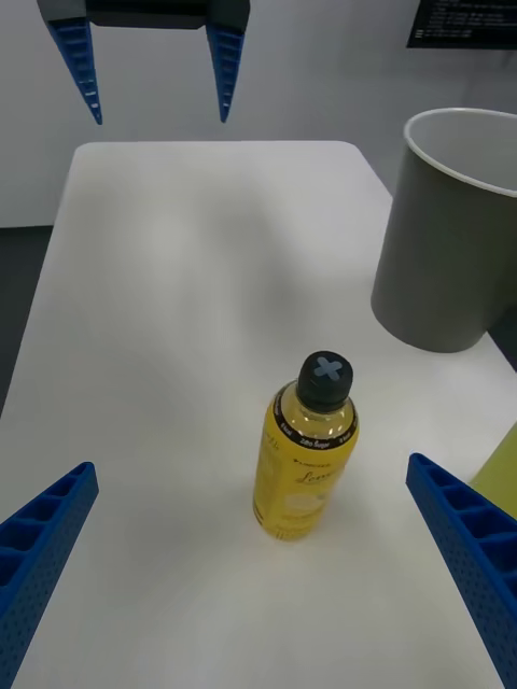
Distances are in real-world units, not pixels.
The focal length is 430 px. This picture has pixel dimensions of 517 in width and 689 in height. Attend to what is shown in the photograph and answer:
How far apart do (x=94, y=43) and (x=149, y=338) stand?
142.9 cm

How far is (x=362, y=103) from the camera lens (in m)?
1.741

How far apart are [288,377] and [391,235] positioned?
0.207 metres

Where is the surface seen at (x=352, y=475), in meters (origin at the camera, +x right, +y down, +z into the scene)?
(0.099, 0.128, 0.425)

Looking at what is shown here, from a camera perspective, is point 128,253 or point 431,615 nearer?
point 431,615

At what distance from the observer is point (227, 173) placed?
82.8 cm

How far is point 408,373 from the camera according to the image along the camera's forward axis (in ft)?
1.707

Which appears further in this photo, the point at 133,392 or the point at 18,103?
the point at 18,103

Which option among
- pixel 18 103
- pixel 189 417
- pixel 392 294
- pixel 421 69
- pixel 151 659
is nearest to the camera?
pixel 151 659

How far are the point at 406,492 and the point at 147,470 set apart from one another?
0.255 metres

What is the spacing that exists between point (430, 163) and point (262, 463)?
313 millimetres

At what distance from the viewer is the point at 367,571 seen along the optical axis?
0.365 meters

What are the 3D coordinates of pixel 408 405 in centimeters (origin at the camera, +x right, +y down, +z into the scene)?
(17.8, 6.6, 48.7)

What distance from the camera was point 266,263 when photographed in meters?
0.646

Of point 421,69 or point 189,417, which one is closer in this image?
point 189,417

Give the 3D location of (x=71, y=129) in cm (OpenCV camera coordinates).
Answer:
(-70.3, -84.3, 161.4)

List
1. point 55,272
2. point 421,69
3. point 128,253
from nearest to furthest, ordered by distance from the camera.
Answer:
1. point 55,272
2. point 128,253
3. point 421,69

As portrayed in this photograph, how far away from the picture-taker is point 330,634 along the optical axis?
33.1 centimetres

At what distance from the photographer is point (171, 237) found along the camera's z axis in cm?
67.2

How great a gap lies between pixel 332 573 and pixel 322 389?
0.698 feet

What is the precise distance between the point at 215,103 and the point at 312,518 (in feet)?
5.610

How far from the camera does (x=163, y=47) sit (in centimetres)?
147.1

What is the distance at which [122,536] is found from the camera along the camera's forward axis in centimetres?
36.6
